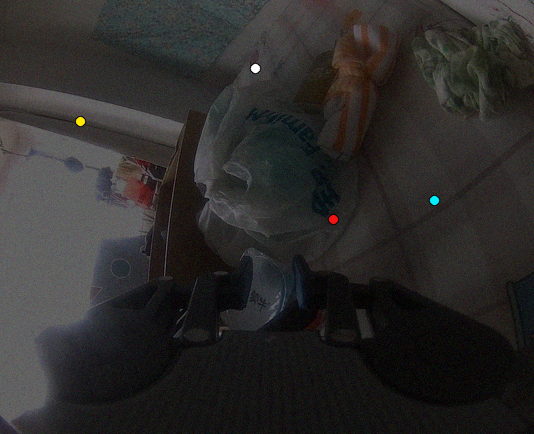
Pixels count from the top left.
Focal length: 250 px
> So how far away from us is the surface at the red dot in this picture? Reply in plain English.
The image puts the surface at the red dot at a depth of 21.2 cm.
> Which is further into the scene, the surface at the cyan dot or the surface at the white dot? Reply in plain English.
Of the pair the surface at the cyan dot and the surface at the white dot, the one farther out is the surface at the white dot.
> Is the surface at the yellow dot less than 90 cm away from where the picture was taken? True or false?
false
